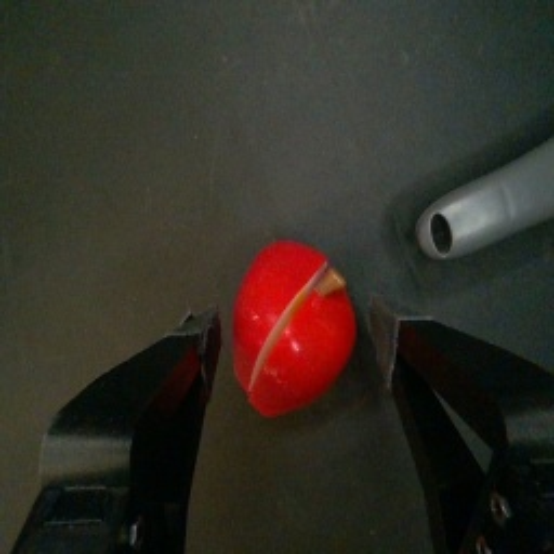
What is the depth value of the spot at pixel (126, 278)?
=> 0.177 m.
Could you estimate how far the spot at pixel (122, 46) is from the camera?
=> 0.174 m.
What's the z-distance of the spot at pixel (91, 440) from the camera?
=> 0.070 m.
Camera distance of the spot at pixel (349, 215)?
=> 0.162 m.
